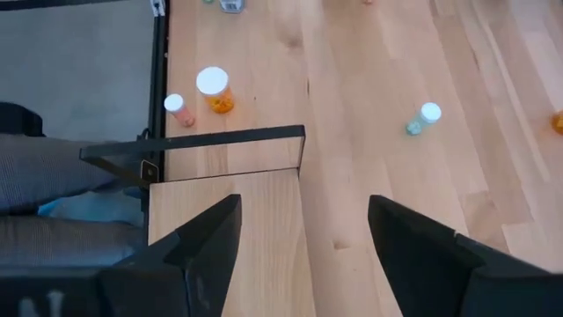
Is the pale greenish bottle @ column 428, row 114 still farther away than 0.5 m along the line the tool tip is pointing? no
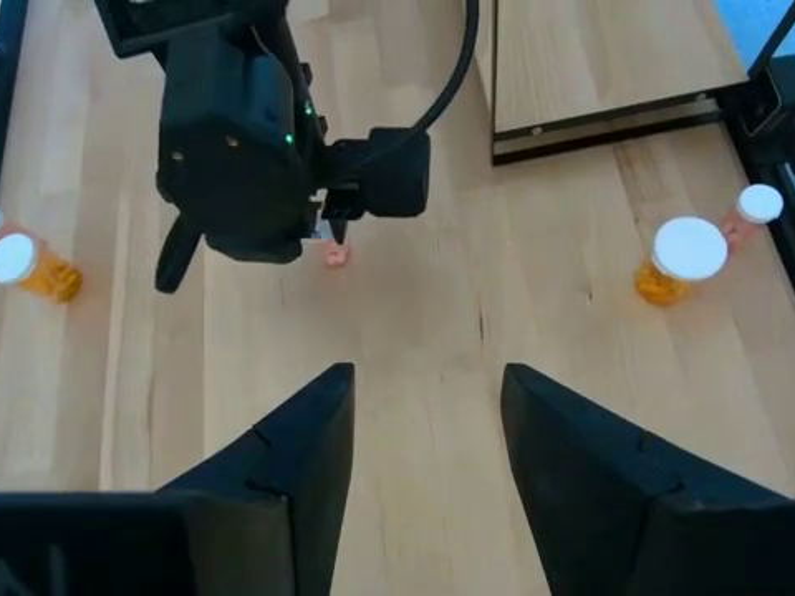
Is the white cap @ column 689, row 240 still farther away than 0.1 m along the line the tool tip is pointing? yes
